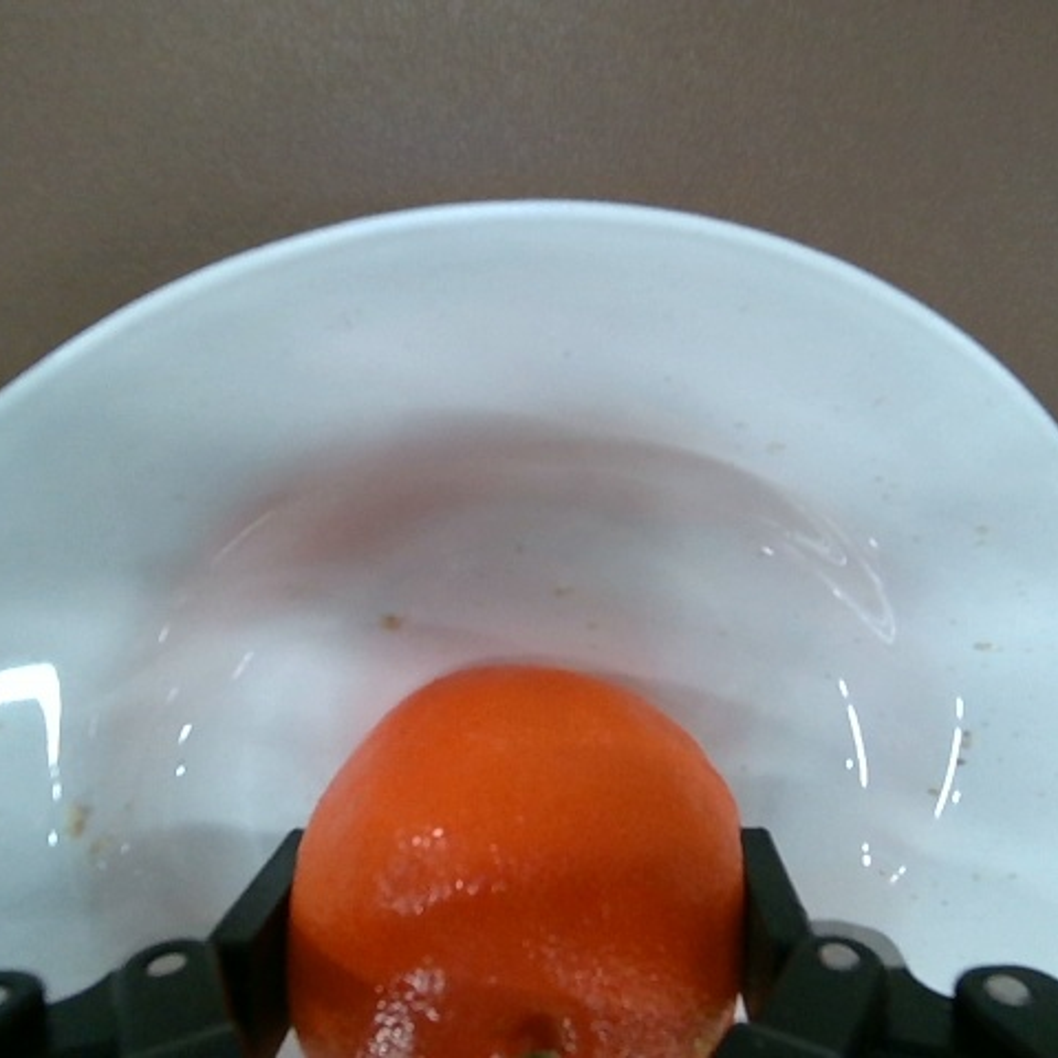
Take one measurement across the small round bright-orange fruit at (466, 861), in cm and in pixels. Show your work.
Real size: about 6.7 cm
Opposite edges: (298, 861), (741, 861)
Size in the image = 741 - 298 = 443 px
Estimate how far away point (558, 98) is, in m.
0.132
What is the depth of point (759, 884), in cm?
13.2
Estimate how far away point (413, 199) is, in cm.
13.2
